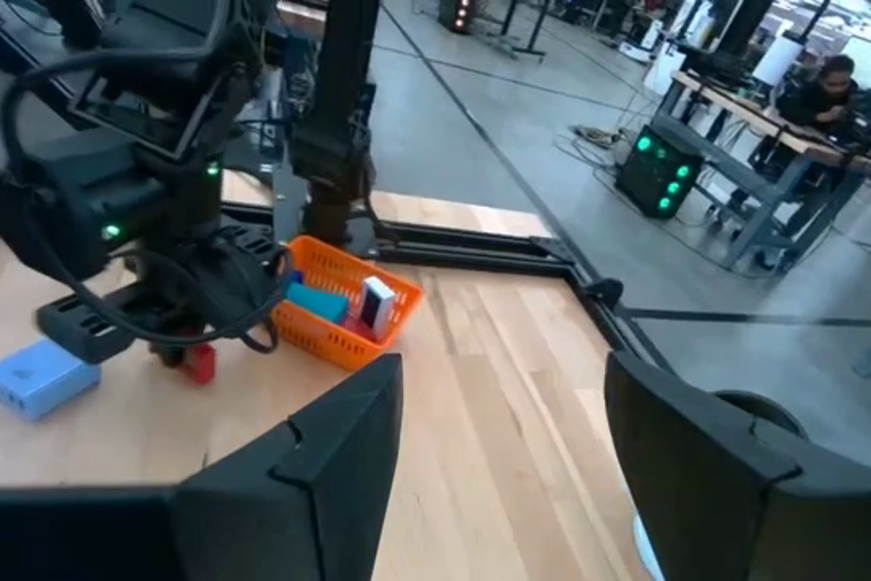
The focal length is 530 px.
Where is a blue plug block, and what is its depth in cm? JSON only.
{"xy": [41, 376], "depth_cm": 38.1}
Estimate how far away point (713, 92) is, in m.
3.377
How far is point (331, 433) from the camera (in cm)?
7.0
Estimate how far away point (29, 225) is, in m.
0.264
